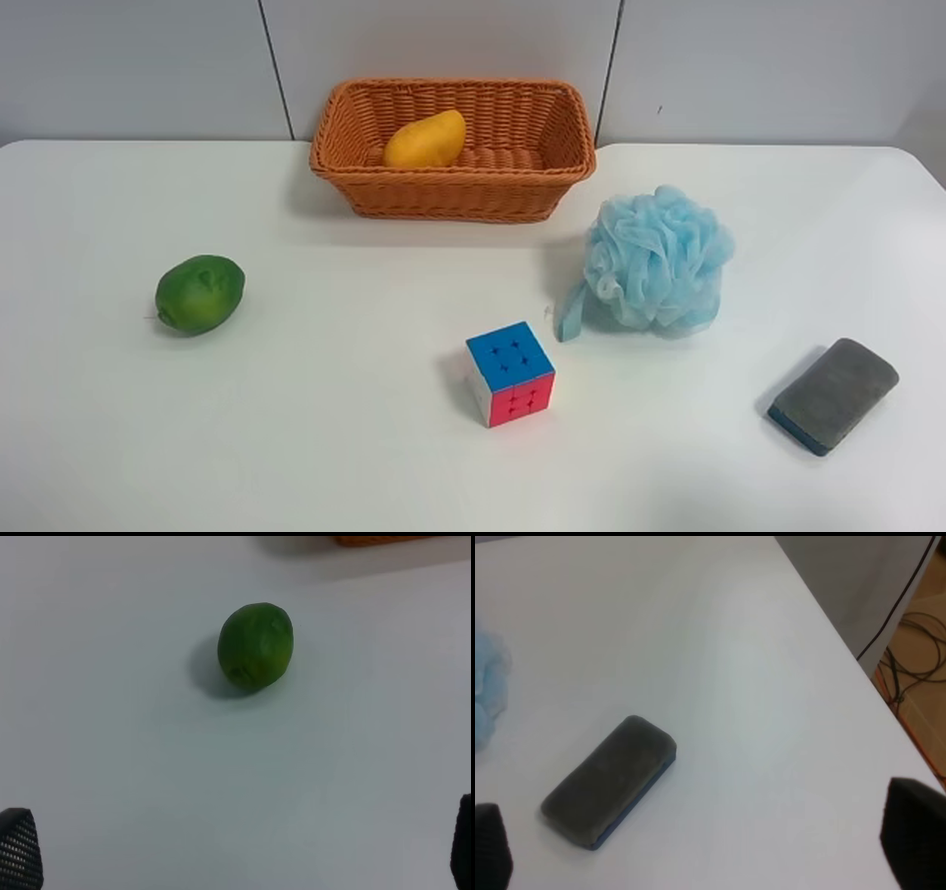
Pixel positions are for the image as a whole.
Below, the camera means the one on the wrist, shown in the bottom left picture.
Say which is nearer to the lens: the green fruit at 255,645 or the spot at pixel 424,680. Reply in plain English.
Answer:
The nearer to the camera, of the green fruit at 255,645 and the spot at pixel 424,680, is the green fruit at 255,645.
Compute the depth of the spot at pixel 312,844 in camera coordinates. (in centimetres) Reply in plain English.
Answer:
The spot at pixel 312,844 is at a depth of 35.2 centimetres.
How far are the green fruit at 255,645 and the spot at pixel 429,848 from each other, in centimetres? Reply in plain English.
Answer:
Between the green fruit at 255,645 and the spot at pixel 429,848, the distance is 23.6 centimetres.
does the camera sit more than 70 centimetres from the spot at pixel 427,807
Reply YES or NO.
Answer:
NO
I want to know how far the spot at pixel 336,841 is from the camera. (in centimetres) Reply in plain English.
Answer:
The spot at pixel 336,841 is at a depth of 35.5 centimetres.
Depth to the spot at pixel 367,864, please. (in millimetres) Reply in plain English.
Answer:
The camera is separated from the spot at pixel 367,864 by 346 millimetres.
